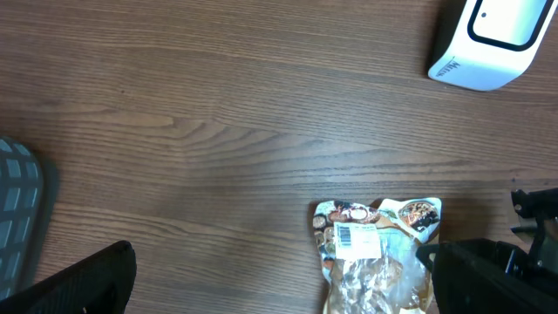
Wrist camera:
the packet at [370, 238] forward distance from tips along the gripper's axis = 18.0cm.
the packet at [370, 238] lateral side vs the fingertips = Right.
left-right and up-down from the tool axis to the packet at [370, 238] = Right: 10.4cm, then down: 15.3cm.
